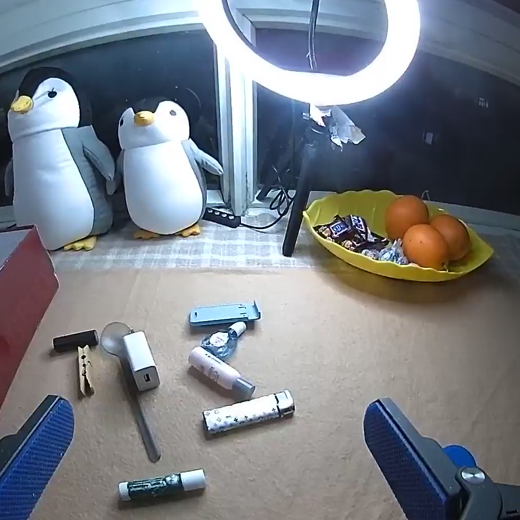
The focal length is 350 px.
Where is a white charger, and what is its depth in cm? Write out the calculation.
Location: (139, 356)
Edges: (131, 332), (149, 388)
Size in pixels = √((149 − 131)² + (388 − 332)²) = 59 px
Actual size ≈ 5.8 cm
Depth = focal length × actual size / size in pixels = 350 × 5.8 / 59 = 34.4 cm
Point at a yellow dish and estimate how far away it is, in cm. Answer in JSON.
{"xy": [370, 204], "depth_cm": 52.0}
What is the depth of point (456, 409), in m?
0.281
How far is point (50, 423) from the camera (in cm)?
9.3
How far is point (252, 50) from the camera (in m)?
0.345
